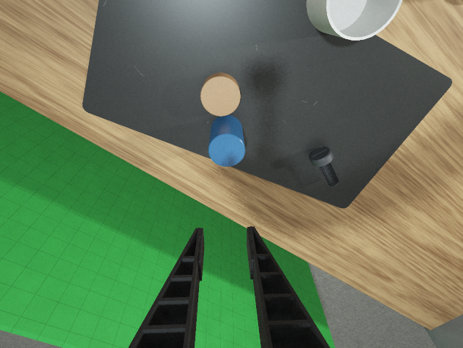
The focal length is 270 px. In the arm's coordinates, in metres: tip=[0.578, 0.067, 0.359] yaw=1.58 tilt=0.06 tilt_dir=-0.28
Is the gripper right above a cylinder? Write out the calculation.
Cylinder: at (220, 94)
Where the gripper would land: (225, 96)
Offset right in the picture ≈ -0.007 m
Offset up in the picture ≈ 0.002 m
Picture right, in the arm's axes = (cos(yaw), sin(yaw)) = (cos(1.58), sin(1.58)) = (-0.009, 1.000)
Picture up, in the arm's axes = (-sin(yaw), cos(yaw)) = (-1.000, -0.009)
Move = offset right · picture right + offset up · picture up = -0.007 · (-0.009, 1.000) + 0.002 · (-1.000, -0.009) = (-0.002, -0.007) m
Goal = tip + move = (0.578, 0.067) + (-0.002, -0.007) = (0.576, 0.060) m
Distance to move = √((-0.002)² + (-0.007)²) = 0.007 m
Lined up (within 0.02 m)? 0.007 < 0.02, so yes
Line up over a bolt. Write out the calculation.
Bolt: at (323, 162)
Where the gripper would land: (225, 96)
Offset right in the picture ≈ 0.162 m
Offset up in the picture ≈ -0.108 m
Picture right, in the arm's axes = (cos(yaw), sin(yaw)) = (cos(1.58), sin(1.58)) = (-0.009, 1.000)
Picture up, in the arm's axes = (-sin(yaw), cos(yaw)) = (-1.000, -0.009)
Move = offset right · picture right + offset up · picture up = 0.162 · (-0.009, 1.000) + (-0.108) · (-1.000, -0.009) = (0.107, 0.163) m
Goal = tip + move = (0.578, 0.067) + (0.107, 0.163) = (0.685, 0.230) m
Distance to move = √(0.107² + 0.163²) = 0.195 m
Lined up before the move (within 0.02 m)? 0.195 ≥ 0.02, so no
